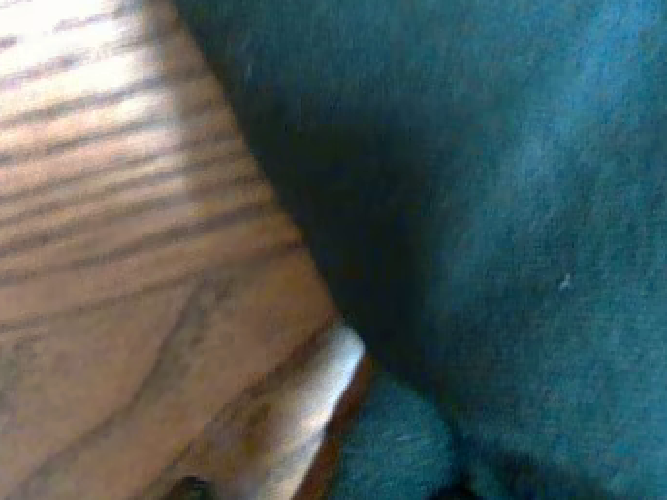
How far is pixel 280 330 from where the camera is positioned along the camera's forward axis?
0.095 m

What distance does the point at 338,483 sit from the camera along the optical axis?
96 millimetres

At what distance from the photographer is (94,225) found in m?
0.092

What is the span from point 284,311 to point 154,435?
28 millimetres

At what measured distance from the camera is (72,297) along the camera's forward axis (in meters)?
0.093

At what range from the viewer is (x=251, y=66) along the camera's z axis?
9.1cm

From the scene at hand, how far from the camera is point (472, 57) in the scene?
9.2 centimetres

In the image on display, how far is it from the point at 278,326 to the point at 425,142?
1.36 inches

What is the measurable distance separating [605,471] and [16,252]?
3.43 inches

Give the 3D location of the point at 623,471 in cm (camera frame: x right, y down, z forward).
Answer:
(3.8, 2.9, 8.0)

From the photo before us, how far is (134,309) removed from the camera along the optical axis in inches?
3.68

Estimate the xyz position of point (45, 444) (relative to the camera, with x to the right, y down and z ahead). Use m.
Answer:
(-0.044, 0.030, 0.094)

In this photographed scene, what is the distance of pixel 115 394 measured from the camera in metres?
0.094

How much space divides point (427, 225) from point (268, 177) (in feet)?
0.080

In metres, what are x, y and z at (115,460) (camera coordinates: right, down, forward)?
(-0.034, 0.032, 0.095)

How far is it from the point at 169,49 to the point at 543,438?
0.245 ft

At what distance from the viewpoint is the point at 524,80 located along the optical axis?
92 millimetres
